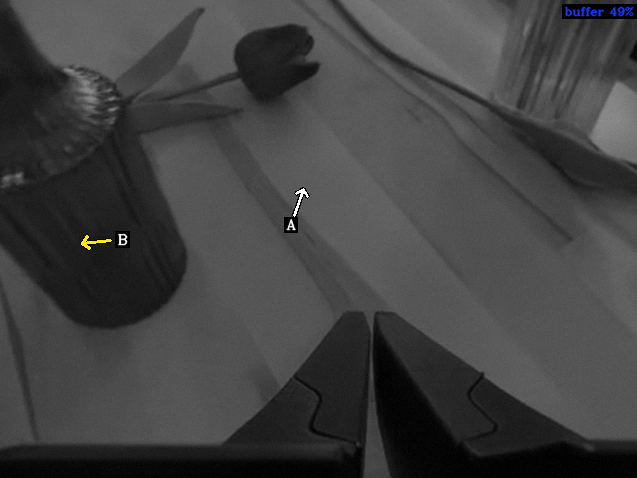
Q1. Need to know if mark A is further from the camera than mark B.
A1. yes

